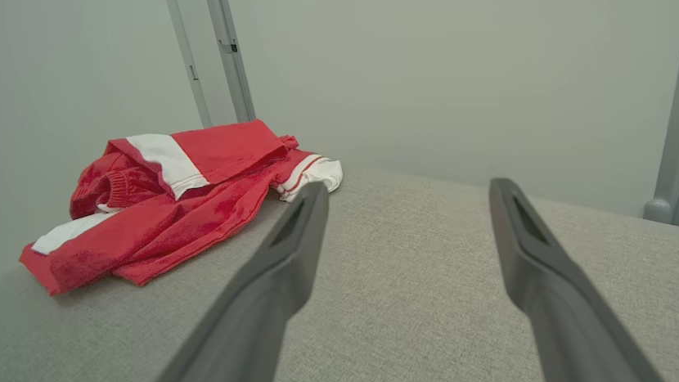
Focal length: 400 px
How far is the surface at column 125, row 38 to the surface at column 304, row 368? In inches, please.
33.7 in
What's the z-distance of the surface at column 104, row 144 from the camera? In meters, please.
0.883 m
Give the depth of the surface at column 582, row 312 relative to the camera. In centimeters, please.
6.6 cm
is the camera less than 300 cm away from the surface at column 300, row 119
yes
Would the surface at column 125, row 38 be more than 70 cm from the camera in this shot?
yes
